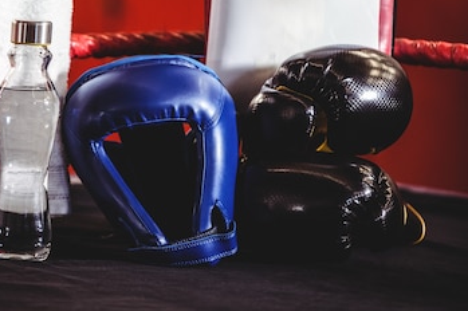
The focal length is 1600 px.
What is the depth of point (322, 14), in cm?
205.6
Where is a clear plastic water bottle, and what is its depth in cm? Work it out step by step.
Pixel: (23, 149)
Edge pixels: (15, 256), (31, 23)
Size in the image = sqrt((31 - 15)^2 + (256 - 23)^2) = 234 px
Real size: about 25.9 cm
Distance from the camera = focal length * real size / size in the image = 1600 * 25.9 / 234 = 177.1 cm
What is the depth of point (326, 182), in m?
1.771
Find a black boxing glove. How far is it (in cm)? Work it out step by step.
Pixel: (322, 209)
Edge pixels: (236, 207), (421, 217)
Size in the image = sqrt((421 - 236)^2 + (217 - 207)^2) = 185 px
Real size: about 20.6 cm
Distance from the camera = focal length * real size / size in the image = 1600 * 20.6 / 185 = 178.2 cm
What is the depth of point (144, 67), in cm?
177.9
